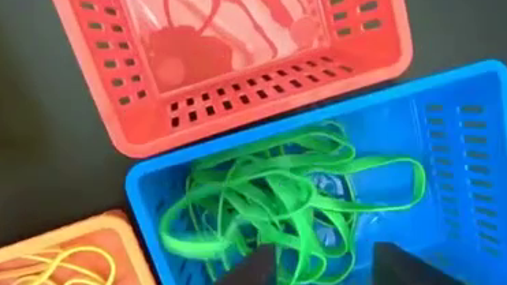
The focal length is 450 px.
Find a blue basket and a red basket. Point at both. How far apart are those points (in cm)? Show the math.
Blue basket: pixel (437, 119), depth ≈ 21.7 cm
Red basket: pixel (213, 48), depth ≈ 20.3 cm
Gap across the image ≈ 11.2 cm
Depth gap = 21.7 - 20.3 = 1.4 cm
Total distance = √(gap across the image² + depth gap²) = √(11.2² + 1.4²) = 11.3 cm
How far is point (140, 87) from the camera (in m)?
0.190
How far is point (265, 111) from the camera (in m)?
0.160
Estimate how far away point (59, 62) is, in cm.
19.7
